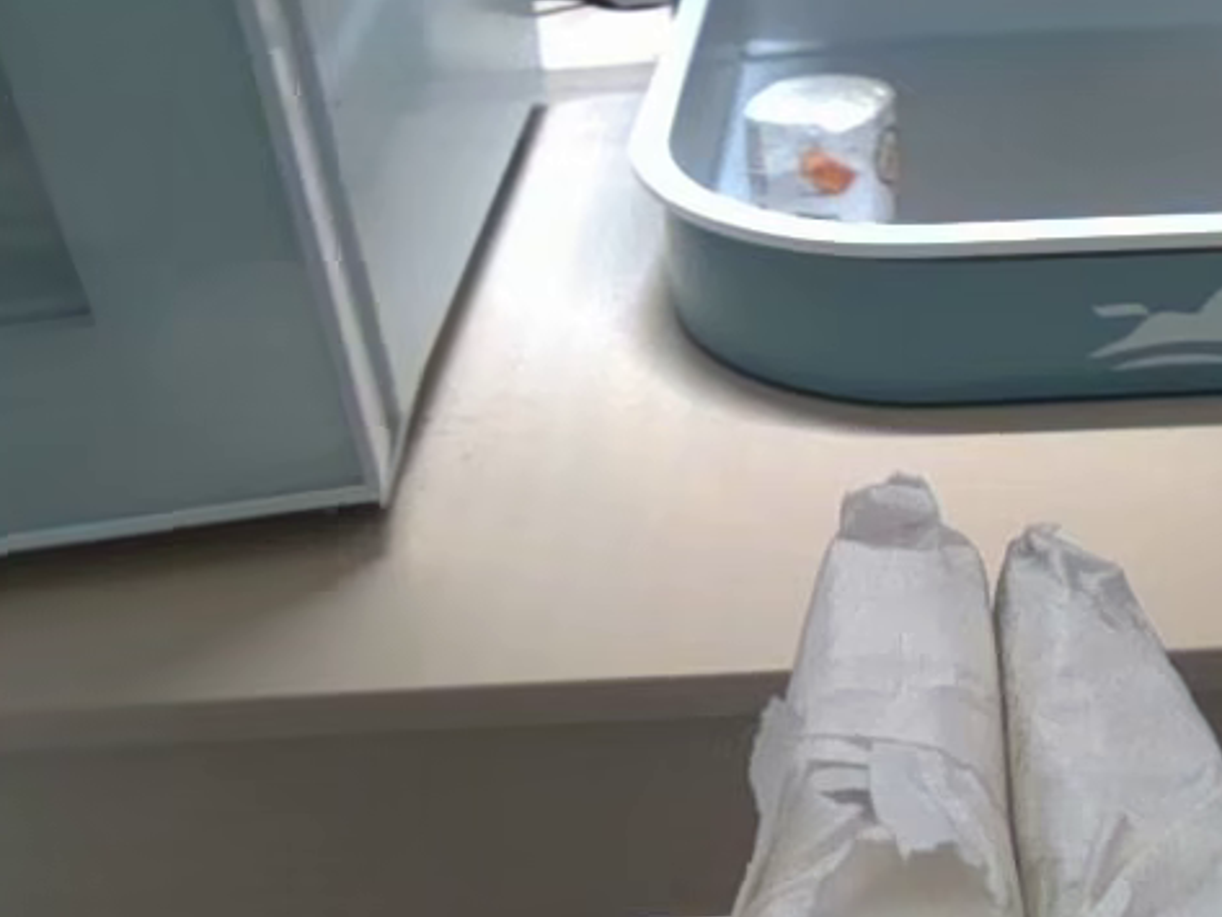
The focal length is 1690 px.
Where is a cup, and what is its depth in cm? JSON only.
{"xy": [822, 145], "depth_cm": 56.3}
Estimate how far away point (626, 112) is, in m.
0.735
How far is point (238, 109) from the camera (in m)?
0.420
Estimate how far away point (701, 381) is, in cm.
56.0
